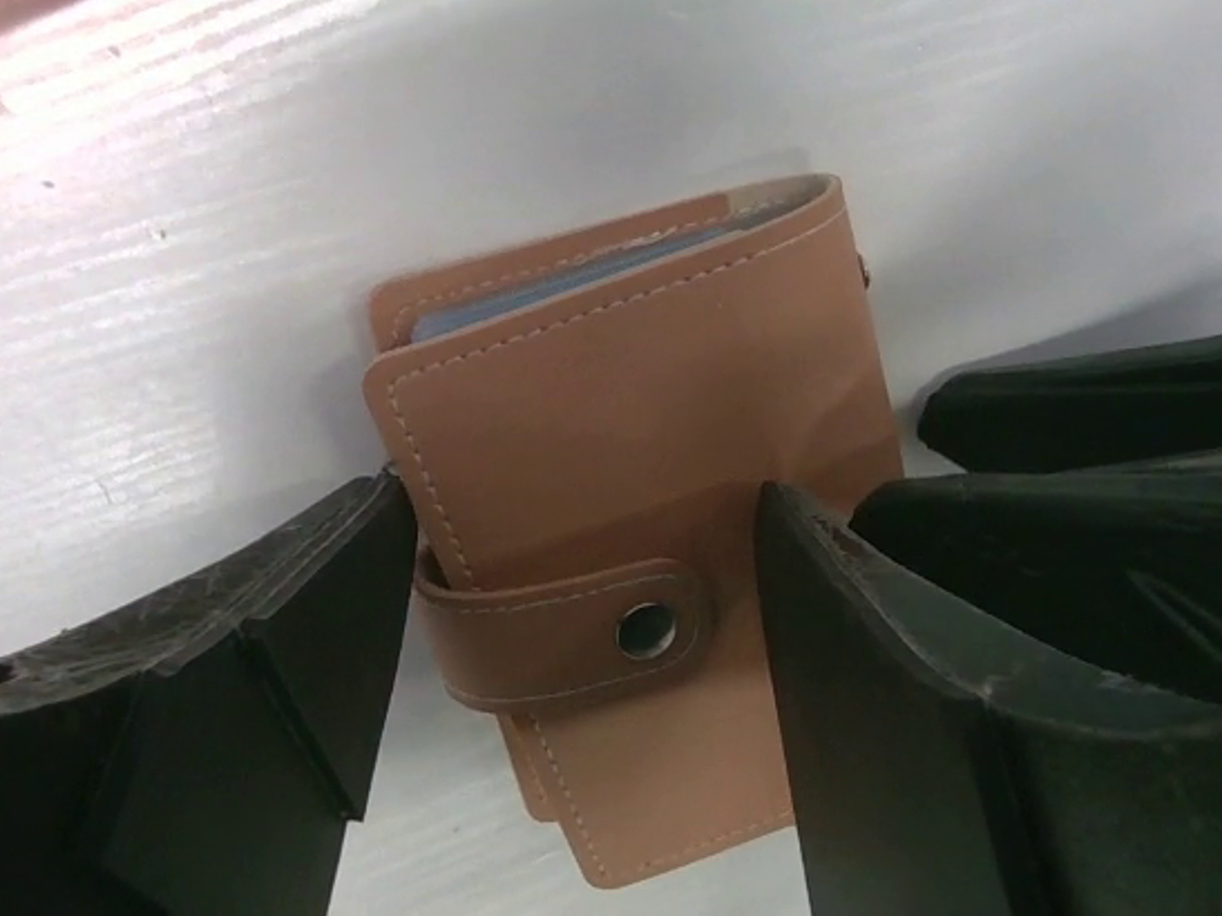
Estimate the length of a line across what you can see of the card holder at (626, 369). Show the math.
Real size ≈ 10.5 cm
Edges: (590, 229), (735, 842)
Apparent size = sqrt((735 - 590)^2 + (842 - 229)^2) = 630 px
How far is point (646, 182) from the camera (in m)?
0.149
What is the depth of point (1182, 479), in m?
0.113
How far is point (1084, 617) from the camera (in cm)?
12.0
